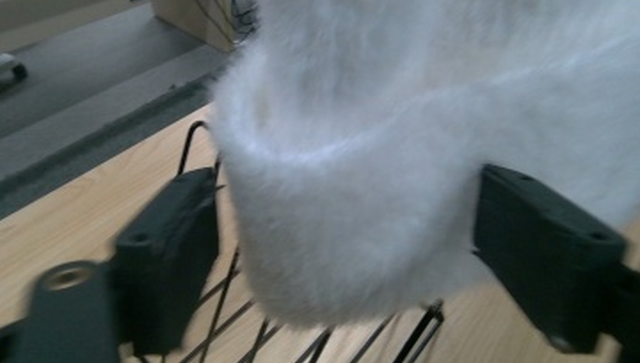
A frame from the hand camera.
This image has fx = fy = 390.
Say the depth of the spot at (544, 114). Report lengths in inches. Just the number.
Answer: 3.9
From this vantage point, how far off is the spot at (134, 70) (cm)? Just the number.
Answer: 157.2
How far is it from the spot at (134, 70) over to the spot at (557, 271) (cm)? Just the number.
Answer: 177.7
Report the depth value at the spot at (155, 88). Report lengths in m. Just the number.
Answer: 1.501
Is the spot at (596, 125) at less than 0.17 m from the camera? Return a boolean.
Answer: True
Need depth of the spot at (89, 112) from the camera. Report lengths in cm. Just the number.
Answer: 138.0
